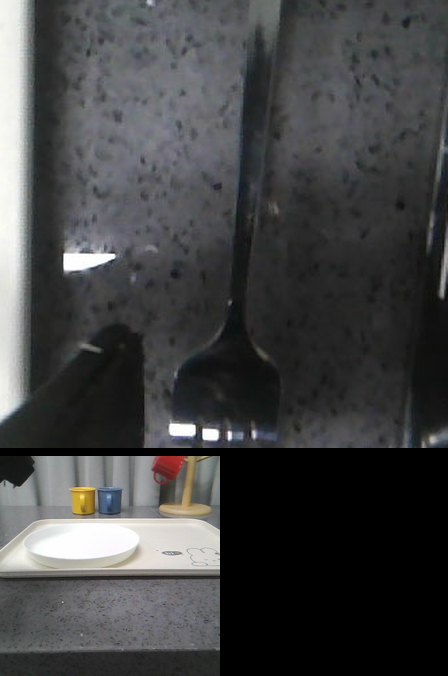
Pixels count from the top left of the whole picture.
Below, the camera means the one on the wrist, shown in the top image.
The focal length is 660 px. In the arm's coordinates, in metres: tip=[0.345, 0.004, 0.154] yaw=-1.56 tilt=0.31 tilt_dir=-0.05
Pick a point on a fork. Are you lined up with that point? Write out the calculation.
Fork: at (238, 327)
Where the gripper would land: (284, 316)
Offset right in the image ≈ -0.011 m
Offset up in the image ≈ -0.002 m
Image right, in the arm's axes = (cos(yaw), sin(yaw)) = (cos(-1.56), sin(-1.56)) = (0.011, -1.000)
Image up, in the arm's axes = (-sin(yaw), cos(yaw)) = (1.000, 0.011)
Move = offset right × image right + offset up × image up = -0.011 × (0.011, -1.000) + (-0.002) × (1.000, 0.011) = (-0.002, 0.011) m
Goal = tip + move = (0.345, 0.004) + (-0.002, 0.011) = (0.343, 0.015) m
Length of the move = √((-0.002)² + 0.011²) = 0.011 m
Lined up (within 0.02 m)? 0.011 < 0.02, so yes
